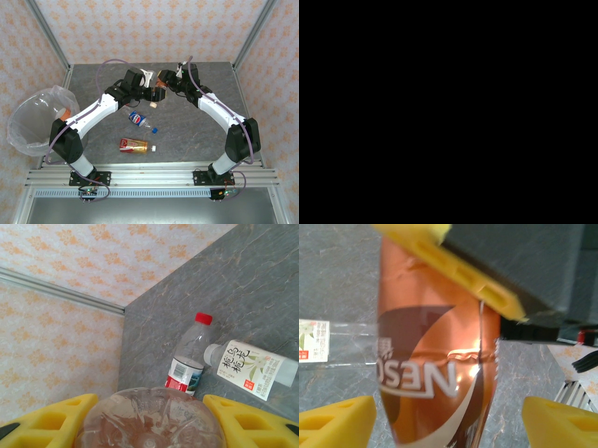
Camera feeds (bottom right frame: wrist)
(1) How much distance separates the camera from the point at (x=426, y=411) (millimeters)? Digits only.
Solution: 65
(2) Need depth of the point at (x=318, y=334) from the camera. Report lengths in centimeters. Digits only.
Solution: 23.0
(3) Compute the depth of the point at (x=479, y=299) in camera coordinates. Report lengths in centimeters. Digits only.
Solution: 6.5
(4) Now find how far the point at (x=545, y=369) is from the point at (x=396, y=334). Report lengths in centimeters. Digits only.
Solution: 57.9
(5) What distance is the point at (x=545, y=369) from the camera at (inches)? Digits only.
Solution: 21.4
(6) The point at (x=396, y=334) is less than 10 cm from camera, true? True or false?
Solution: true
